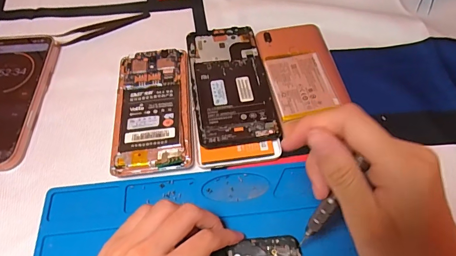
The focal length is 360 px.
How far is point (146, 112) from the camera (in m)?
0.337
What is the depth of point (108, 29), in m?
0.421
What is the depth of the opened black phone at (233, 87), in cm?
35.8
